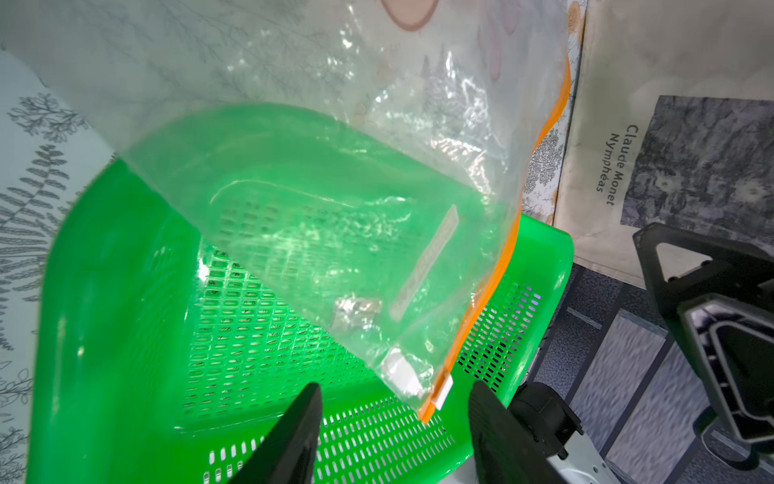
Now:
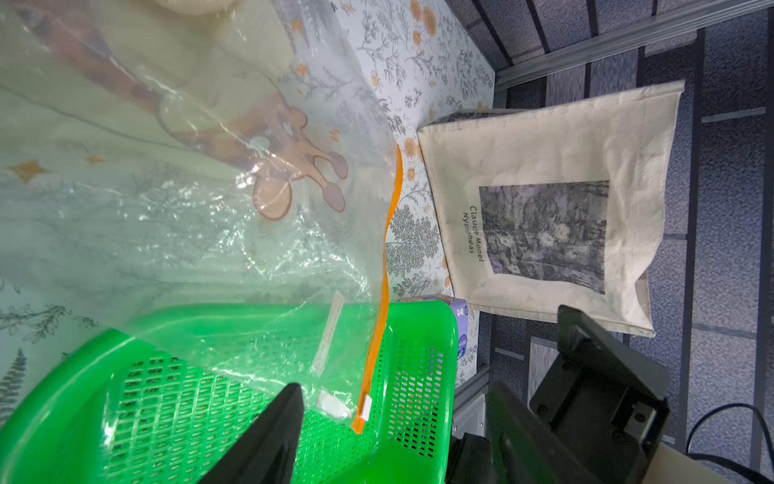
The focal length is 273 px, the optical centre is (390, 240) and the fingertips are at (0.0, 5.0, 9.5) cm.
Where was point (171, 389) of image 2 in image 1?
[264, 242]
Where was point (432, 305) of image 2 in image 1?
[553, 234]
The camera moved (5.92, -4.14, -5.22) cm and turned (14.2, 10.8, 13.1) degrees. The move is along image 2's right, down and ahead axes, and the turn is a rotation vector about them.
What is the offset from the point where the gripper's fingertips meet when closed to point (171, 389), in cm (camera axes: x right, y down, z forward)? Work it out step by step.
Same point in image 1: (264, 242)
Lens distortion: small, but non-square pixels can throw off triangulation
Depth ~ 21.5 cm
Right of the camera ~ -17.4 cm
Down from the camera ~ 11.1 cm
Offset = (right, down, depth) - fingertips = (-17.4, 11.1, 21.5) - (0.0, 5.0, 9.5) = (-17.4, 6.1, 12.0) cm
Between the fingers? no
